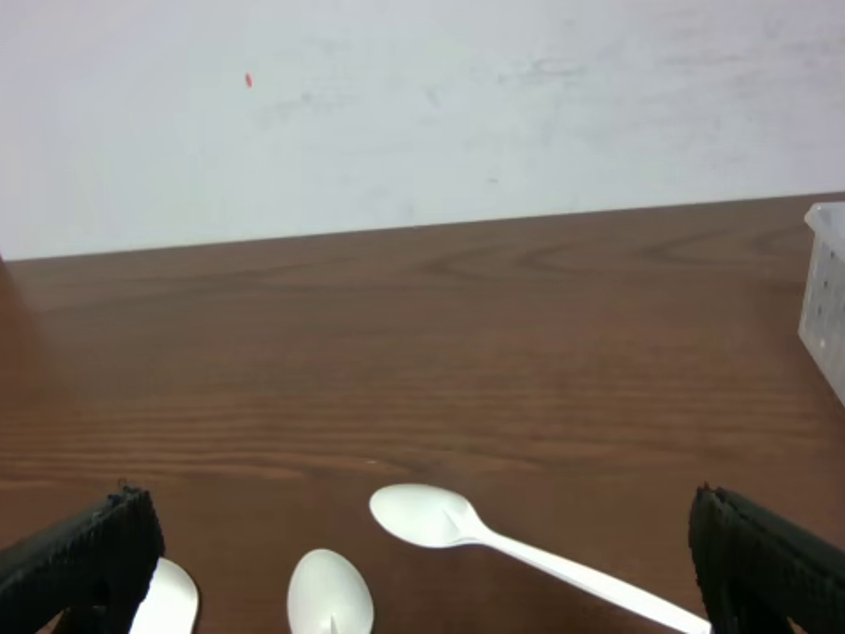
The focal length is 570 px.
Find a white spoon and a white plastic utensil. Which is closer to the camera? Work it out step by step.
White spoon: pixel (423, 513), depth: about 29.6 cm
White plastic utensil: pixel (330, 596), depth: about 26.3 cm
Depths: 26.3 < 29.6
Closer to the camera: white plastic utensil
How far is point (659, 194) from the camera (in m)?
0.587
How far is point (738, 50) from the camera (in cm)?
50.8
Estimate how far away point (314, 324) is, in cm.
47.2
